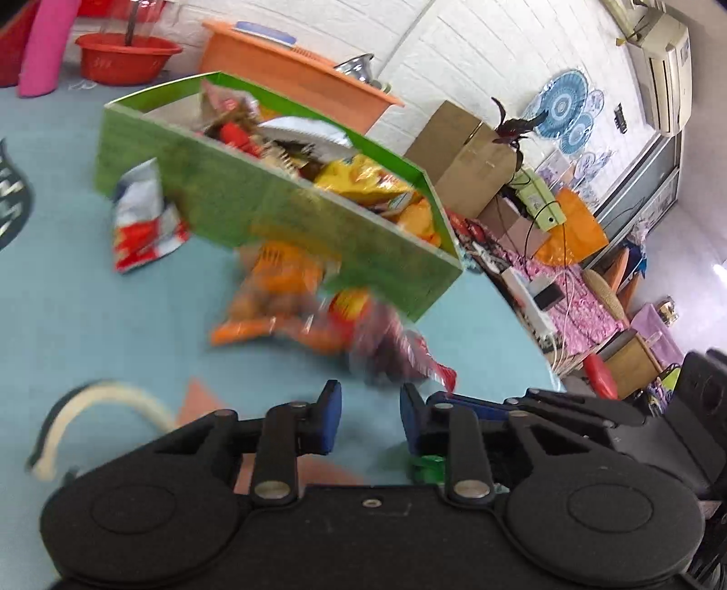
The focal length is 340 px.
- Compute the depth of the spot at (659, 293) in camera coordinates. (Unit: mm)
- 2456 mm
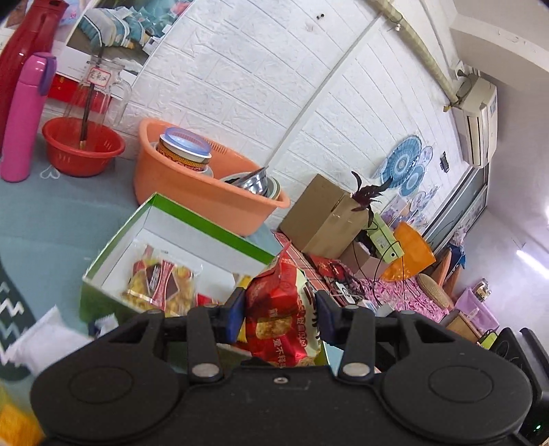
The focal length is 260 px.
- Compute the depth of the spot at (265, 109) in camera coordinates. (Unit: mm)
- 605 mm
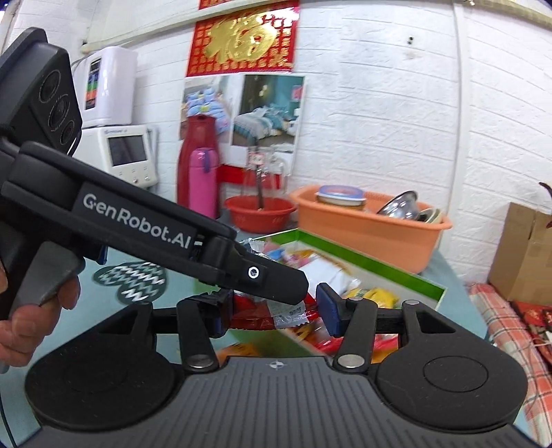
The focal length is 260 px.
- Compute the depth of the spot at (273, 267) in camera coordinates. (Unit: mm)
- 104 mm
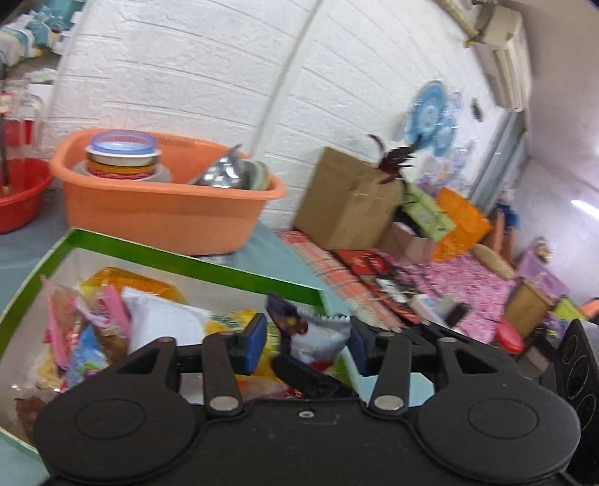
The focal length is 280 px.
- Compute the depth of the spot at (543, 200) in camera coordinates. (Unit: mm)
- 2410 mm
